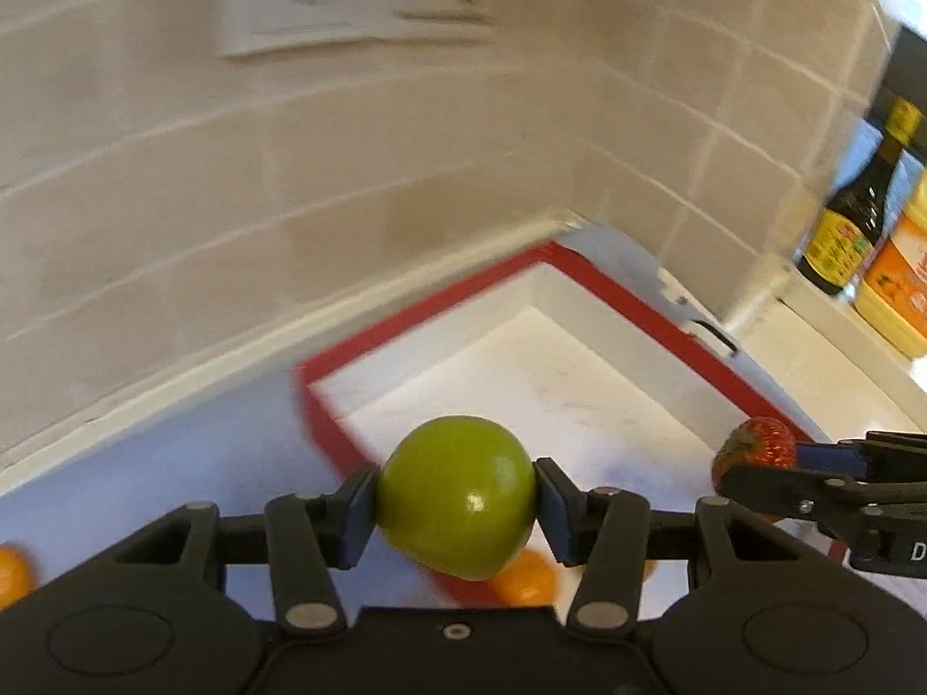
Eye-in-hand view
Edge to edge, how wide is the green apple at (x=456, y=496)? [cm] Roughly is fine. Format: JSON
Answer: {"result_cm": 4}
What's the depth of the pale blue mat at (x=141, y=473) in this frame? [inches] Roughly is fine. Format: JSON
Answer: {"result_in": 10}
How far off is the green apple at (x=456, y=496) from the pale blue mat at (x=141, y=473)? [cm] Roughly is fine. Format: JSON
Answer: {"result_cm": 23}
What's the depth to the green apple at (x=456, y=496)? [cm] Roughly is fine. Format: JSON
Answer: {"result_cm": 12}
